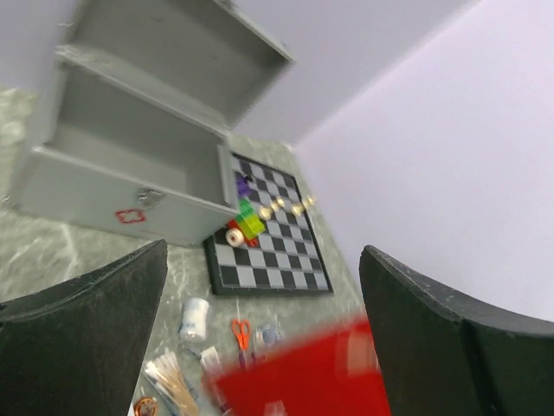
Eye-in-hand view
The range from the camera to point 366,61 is 76 centimeters.
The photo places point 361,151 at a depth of 88 centimeters.
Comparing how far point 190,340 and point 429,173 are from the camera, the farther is point 429,173.
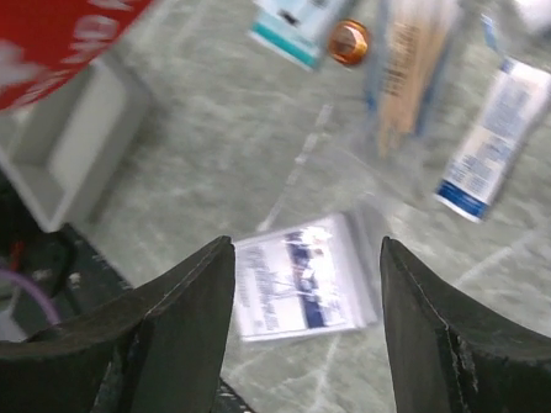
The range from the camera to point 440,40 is 25 centimeters.
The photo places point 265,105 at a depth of 33 centimeters.
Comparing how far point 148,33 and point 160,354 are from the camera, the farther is point 148,33.
